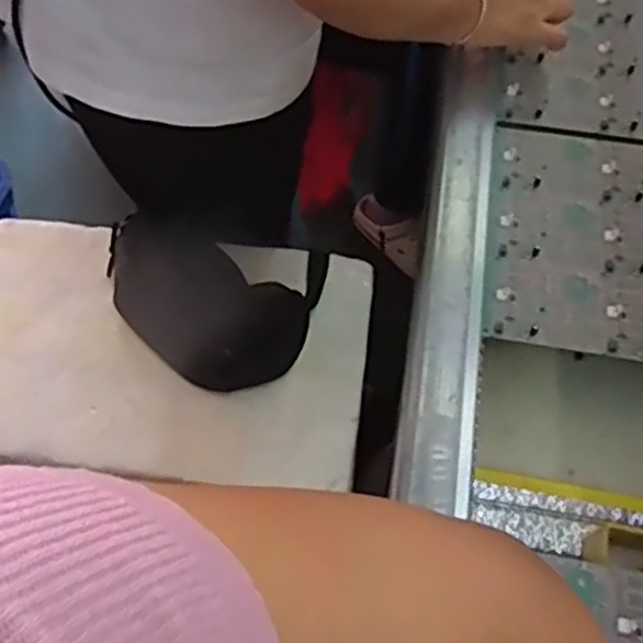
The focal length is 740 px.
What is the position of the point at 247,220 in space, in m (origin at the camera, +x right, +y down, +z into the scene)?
(-0.086, -0.117, 0.848)

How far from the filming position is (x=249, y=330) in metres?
0.78

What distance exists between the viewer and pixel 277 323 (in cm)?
77.9

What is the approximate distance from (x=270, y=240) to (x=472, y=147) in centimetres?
28.5

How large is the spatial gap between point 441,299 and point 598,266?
13.5 cm

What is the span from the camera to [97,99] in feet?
1.87

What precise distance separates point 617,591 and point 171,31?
1.594ft

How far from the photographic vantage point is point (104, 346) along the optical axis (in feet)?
2.56

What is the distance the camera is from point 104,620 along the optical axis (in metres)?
0.19

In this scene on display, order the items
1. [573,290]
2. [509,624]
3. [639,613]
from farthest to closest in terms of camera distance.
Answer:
1. [573,290]
2. [639,613]
3. [509,624]

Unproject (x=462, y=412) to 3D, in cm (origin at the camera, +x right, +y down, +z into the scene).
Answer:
(9.8, 6.3, 52.5)

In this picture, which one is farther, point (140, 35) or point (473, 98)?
point (473, 98)

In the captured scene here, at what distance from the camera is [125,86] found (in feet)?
1.84

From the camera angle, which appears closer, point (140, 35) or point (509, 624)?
point (509, 624)

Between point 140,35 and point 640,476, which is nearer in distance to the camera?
point 140,35

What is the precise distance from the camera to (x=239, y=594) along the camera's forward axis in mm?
228

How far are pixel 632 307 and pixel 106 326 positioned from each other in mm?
512

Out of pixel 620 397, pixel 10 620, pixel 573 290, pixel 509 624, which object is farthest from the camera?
pixel 620 397

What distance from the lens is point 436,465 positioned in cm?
50.4

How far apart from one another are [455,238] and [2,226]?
0.55 metres

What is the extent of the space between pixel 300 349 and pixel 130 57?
0.34 metres

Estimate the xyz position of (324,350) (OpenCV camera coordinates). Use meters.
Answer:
(0.002, 0.030, 0.776)

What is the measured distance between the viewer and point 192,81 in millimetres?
565
